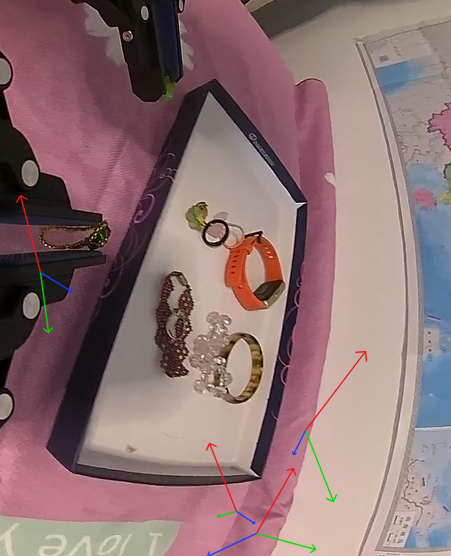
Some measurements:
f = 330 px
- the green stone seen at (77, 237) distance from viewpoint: 4.8 inches
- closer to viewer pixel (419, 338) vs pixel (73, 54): Pixel (73, 54)
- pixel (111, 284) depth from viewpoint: 6.9 inches
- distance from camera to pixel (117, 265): 7.1 inches
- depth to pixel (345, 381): 13.1 inches
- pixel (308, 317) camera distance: 14.4 inches
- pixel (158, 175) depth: 8.1 inches
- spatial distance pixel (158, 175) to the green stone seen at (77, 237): 4.0 inches
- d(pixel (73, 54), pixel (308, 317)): 13.5 inches
